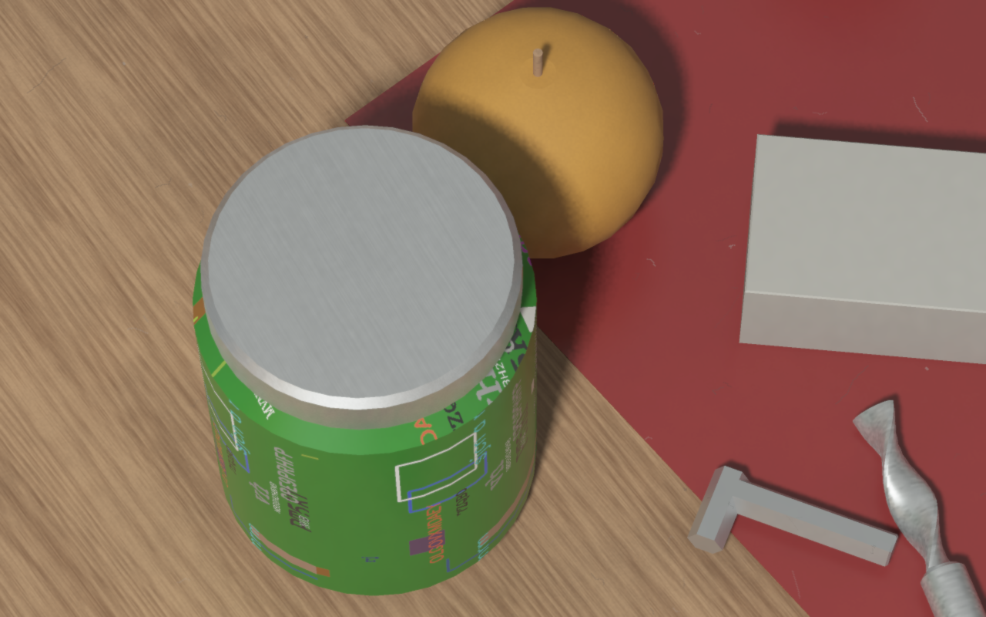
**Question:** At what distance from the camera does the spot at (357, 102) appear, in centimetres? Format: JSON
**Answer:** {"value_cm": 105.3}

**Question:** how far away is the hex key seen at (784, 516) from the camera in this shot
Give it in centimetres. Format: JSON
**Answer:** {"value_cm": 98.3}

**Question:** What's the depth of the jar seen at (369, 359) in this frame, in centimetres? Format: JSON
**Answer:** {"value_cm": 89.0}

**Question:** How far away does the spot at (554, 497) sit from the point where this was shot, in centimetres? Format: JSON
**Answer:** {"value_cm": 99.6}

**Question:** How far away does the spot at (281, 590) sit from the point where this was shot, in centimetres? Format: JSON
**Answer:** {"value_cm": 98.4}

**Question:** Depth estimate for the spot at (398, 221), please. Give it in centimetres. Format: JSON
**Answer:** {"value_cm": 90.7}

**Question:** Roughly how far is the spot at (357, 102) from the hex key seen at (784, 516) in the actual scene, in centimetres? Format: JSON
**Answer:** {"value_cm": 17.6}

